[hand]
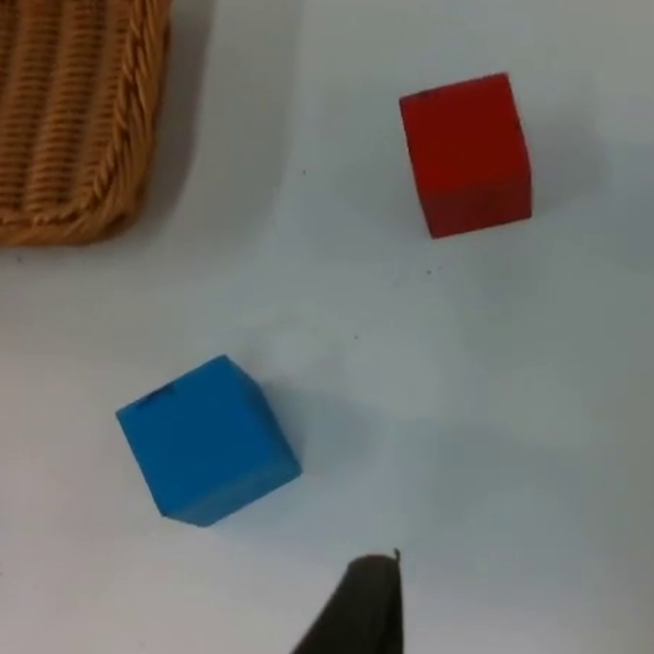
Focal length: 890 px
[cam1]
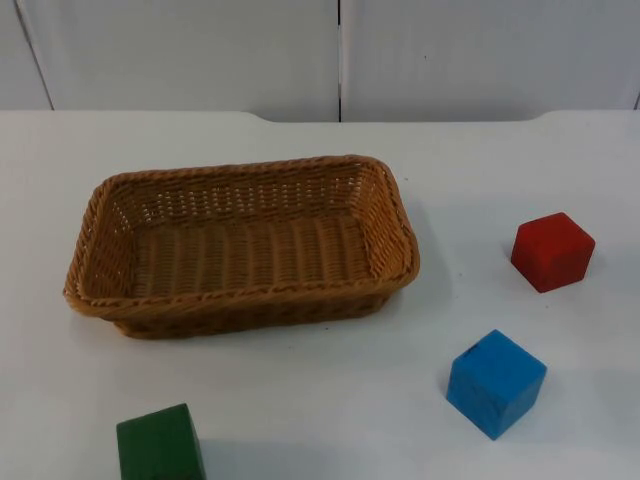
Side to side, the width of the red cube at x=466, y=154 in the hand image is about 1.9 inches.
